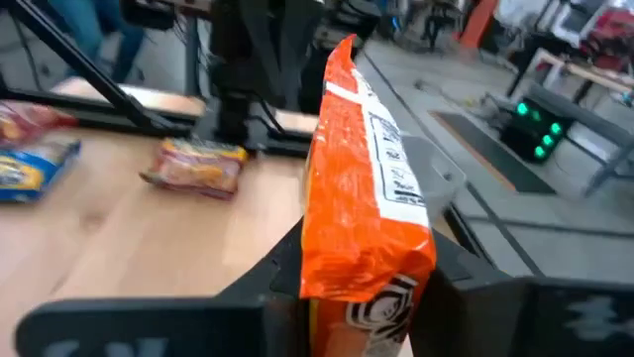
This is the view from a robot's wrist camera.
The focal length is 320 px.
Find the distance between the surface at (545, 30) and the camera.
About 3.282 metres from the camera.
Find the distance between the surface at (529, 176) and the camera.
About 2.714 metres from the camera.
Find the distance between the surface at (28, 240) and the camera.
About 0.332 metres from the camera.
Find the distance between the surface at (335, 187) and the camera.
About 0.076 metres from the camera.
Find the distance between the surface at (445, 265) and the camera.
About 0.069 metres from the camera.
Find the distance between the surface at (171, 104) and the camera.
About 0.616 metres from the camera.
